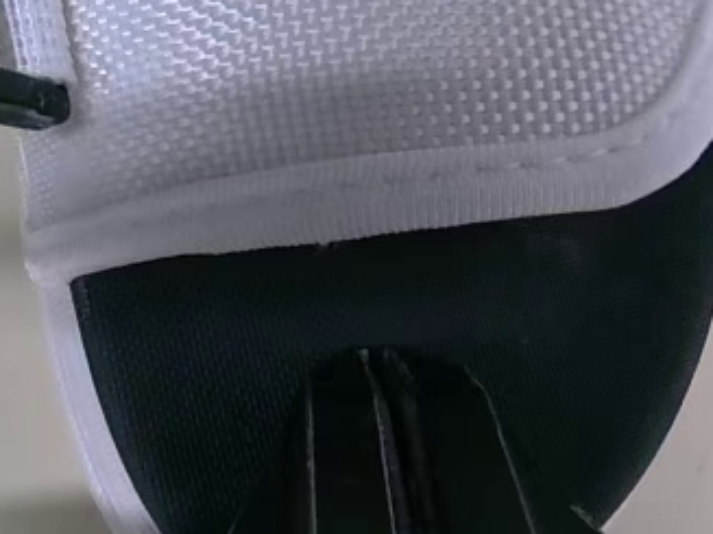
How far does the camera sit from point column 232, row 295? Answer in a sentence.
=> In camera coordinates, point column 232, row 295 has a depth of 0.098 m.
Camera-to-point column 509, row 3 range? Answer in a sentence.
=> Point column 509, row 3 appears at a camera distance of 0.090 m.
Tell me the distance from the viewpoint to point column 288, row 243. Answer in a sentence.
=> Relative to the camera, point column 288, row 243 sits at a depth of 0.092 m.
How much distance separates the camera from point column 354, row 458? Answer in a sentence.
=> Looking through the camera, point column 354, row 458 is about 0.074 m away.
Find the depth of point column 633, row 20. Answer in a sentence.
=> The z-distance from the camera to point column 633, row 20 is 0.093 m.
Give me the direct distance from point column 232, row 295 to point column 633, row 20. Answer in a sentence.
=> The real-world distance between point column 232, row 295 and point column 633, row 20 is approximately 0.053 m.
